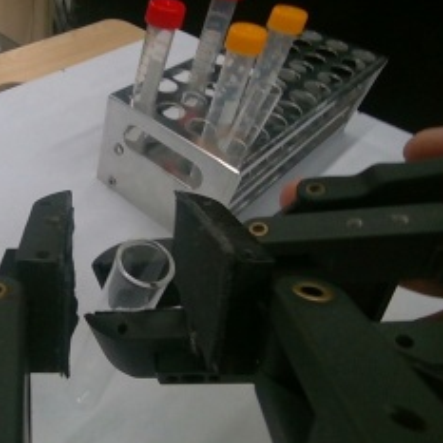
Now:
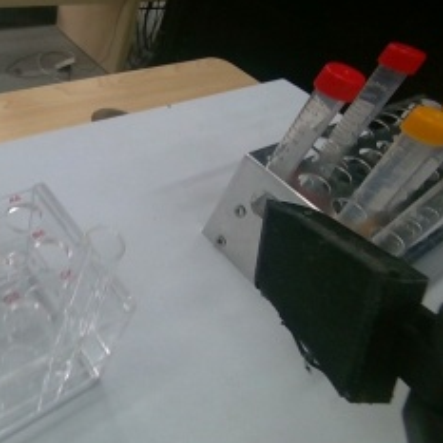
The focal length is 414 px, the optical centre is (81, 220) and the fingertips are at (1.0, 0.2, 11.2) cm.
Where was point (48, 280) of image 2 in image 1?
out of view
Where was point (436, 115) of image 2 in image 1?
[248, 28]
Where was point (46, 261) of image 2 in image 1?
out of view
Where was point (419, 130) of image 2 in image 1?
[239, 45]
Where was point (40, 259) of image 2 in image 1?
out of view
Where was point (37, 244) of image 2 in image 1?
out of view
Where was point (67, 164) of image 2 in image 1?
out of view
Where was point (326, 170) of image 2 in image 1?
[182, 97]
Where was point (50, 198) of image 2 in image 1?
out of view
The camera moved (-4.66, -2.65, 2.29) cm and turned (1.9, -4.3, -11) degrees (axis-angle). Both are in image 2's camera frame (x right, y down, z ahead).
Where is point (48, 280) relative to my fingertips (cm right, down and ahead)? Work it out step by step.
Same point in image 1: out of view, so can't triangulate
Depth by eye ≈ 16.8 cm
Right of the camera = (x − centre x) × depth ÷ focal length = (48 − 81) × 16.8 ÷ 414 = -1.3 cm
Down from the camera = (y − centre y) × depth ÷ focal length = (280 − 220) × 16.8 ÷ 414 = 2.4 cm
From the fingertips = (right, down, depth) − fingertips = (-1.3, 2.4, 16.8) − (1.0, 0.2, 11.2) = (-2.3, 2.2, 5.6) cm
Between the fingers? no
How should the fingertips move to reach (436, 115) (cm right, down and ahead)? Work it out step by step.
Same point in image 1: (248, 28)
Lens distortion: small
Without the rotation = (248, 28) rotated by (-1.9, 4.3, 11) degrees = (316, 77)
Disparity in x = 316 − 436 = -120 px
Pixels from centre = 316 − 81 = 235 px
Depth = (focal length × move right − pixels from centre × move ahead) ÷ disparity = (414 × (-4.66) − 235 × 2.29) ÷ (-120) = (-1929.24 − 538.15) ÷ (-120) = -2467.39 ÷ (-120) = 20.6 cm
Right of the camera ≈ 17.9 cm
Down from the camera ≈ -5.3 cm
From the fingertips = (right, down, depth) − fingertips = (17.9, -5.3, 20.6) − (1.0, 0.2, 11.2) = (16.9, -5.5, 9.4) cm
Between the fingers? no
